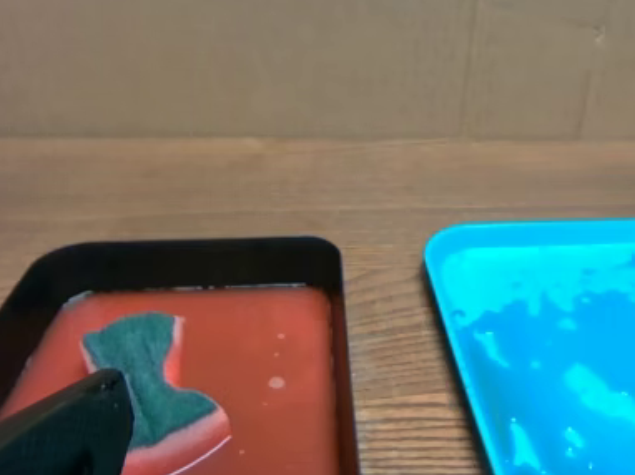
- how far left right up down to get on the sponge
No need to be exact.
- left: 10 cm; down: 12 cm
- If the end effector travels 5.4 cm straight along where it's pointed, does it stop short of the sponge?
- yep
